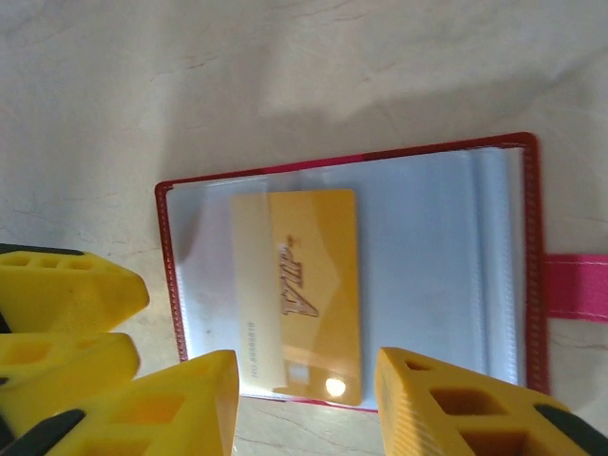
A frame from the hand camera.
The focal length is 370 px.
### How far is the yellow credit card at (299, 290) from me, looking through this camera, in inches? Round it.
Depth: 6 in.

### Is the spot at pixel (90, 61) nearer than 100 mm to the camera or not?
no

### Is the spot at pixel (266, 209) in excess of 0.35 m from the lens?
no

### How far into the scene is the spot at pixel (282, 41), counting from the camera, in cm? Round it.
Somewhere near 15 cm.

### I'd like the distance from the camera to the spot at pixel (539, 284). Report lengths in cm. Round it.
That's 13 cm.

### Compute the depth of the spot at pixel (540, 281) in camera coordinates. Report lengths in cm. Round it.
Around 12 cm.

